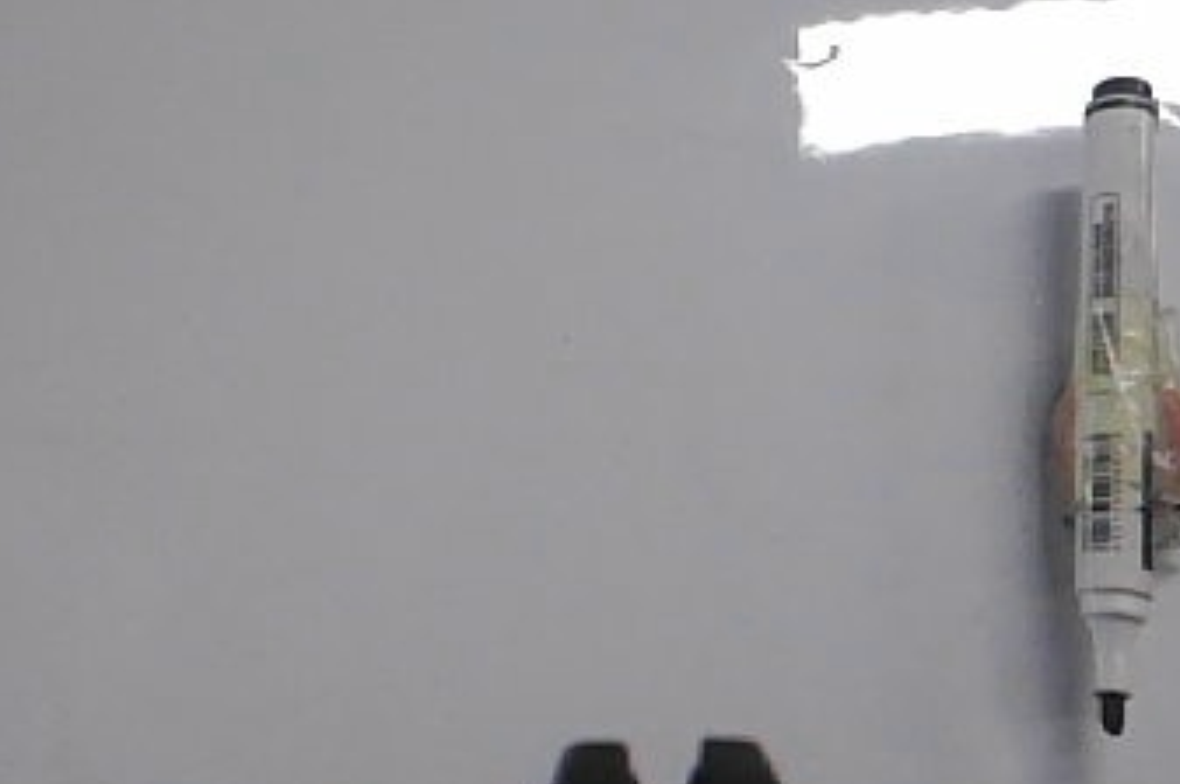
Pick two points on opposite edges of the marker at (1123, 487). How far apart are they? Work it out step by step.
Actual span ≈ 13.5 cm
Edges: (1123, 78), (1123, 729)
Apparent span = 729 - 78 = 651 px
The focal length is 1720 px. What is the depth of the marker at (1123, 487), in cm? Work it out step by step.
Distance = focal length · actual span / apparent span = 1720 · 13.5 / 651 = 35.7 cm
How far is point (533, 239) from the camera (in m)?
0.379
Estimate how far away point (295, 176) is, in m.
0.385
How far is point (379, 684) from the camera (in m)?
0.341
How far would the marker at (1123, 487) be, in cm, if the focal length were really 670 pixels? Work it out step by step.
Distance = focal length · actual span / apparent span = 670 · 13.5 / 651 = 13.9 cm
